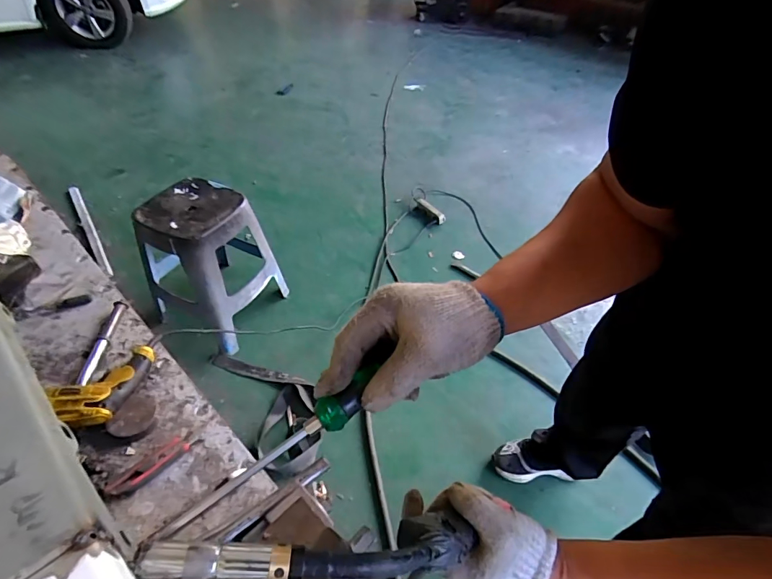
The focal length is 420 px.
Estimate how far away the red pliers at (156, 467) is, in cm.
71.2
